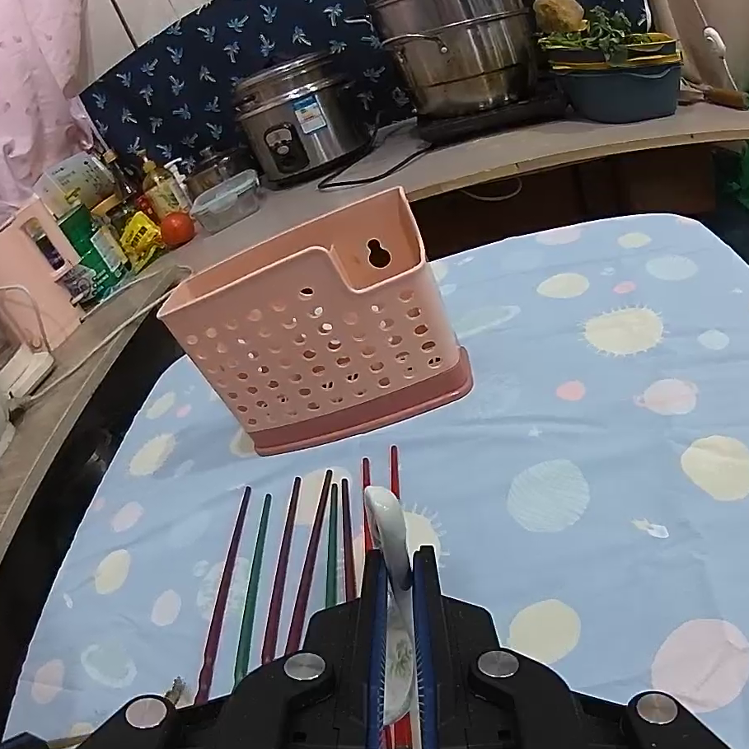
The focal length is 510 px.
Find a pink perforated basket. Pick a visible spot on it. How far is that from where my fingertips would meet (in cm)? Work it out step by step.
Where the fingertips would meet: at (404, 581), depth ≈ 12.9 cm
Pink perforated basket: at (321, 334), depth ≈ 32.7 cm
Forward = object depth - fingertip depth = 32.7 - 12.9 = 19.8 cm
Right of the fingertips ≈ -5.3 cm
Down from the fingertips ≈ -10.6 cm
Straight-line distance = √(forward² + right² + down²) = √(19.8² + (-5.3)² + (-10.6)²) = 23.1 cm
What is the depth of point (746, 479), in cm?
23.5
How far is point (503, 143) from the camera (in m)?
0.720
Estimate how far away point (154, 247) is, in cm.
95.8
